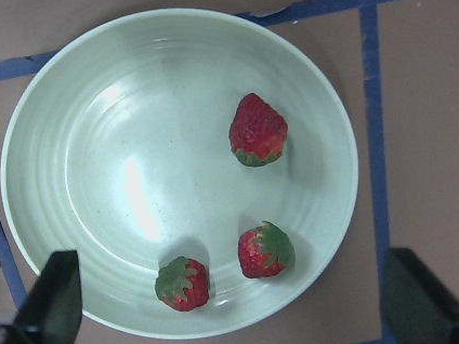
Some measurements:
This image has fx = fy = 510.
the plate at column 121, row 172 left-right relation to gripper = left
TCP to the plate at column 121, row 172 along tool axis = 0.135 meters
